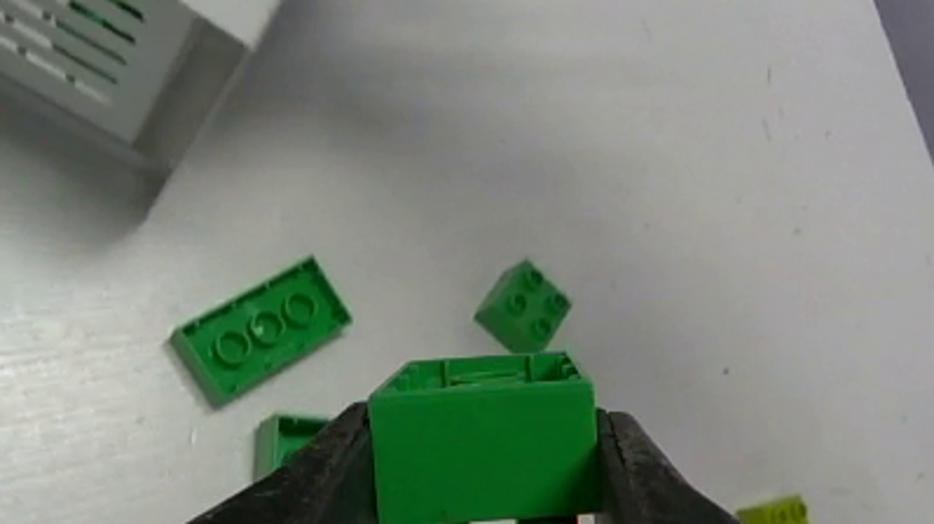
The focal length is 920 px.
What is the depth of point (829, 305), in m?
0.576
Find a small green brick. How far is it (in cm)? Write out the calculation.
Pixel: (525, 307)
Endpoints: (496, 339), (550, 284)
Span in pixels = sqrt((550 - 496)^2 + (339 - 284)^2) = 77 px
Physical span ≈ 3.6 cm
Depth = focal length * physical span / span in pixels = 920 * 3.6 / 77 = 43.0 cm
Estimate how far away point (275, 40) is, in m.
0.400
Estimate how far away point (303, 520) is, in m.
0.095
